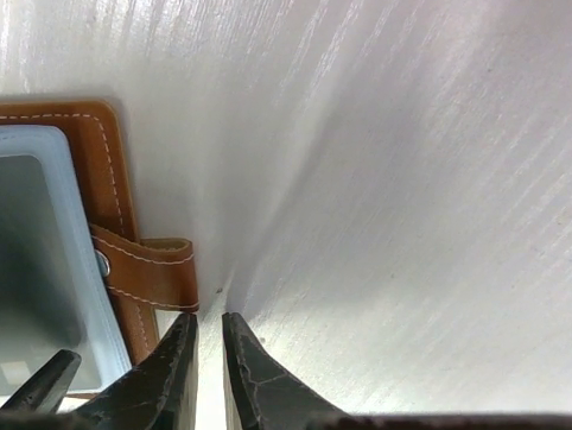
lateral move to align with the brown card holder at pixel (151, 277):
left by 1.6 cm
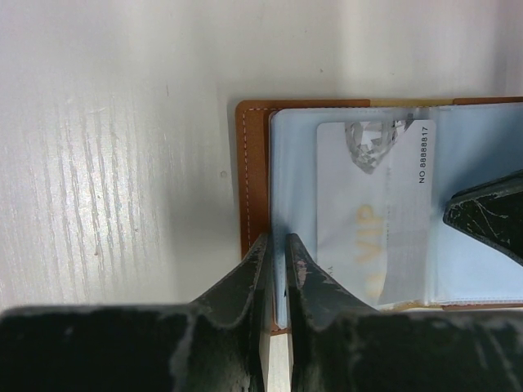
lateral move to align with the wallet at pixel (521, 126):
right by 10.7 cm
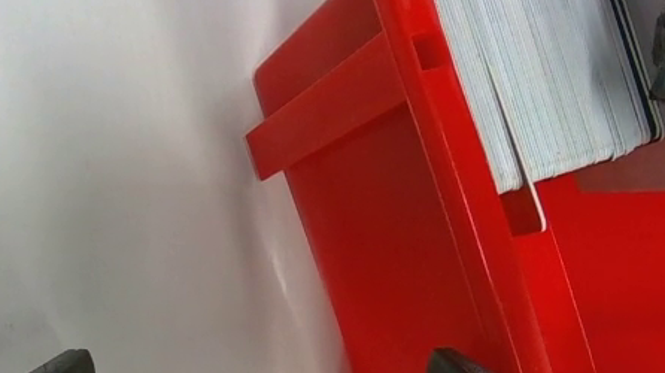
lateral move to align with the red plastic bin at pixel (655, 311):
right by 13.2 cm
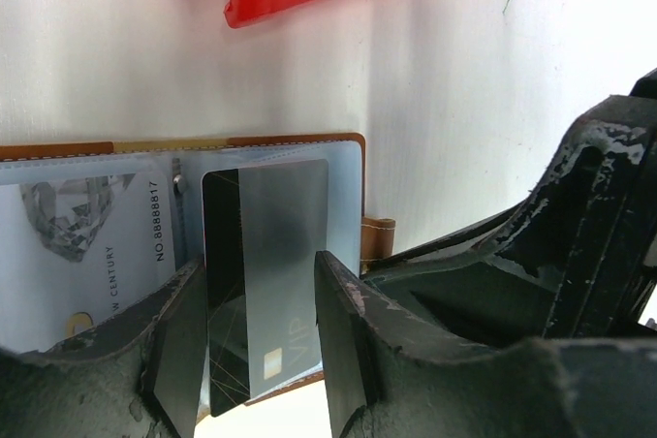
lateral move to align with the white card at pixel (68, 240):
left by 4.8 cm
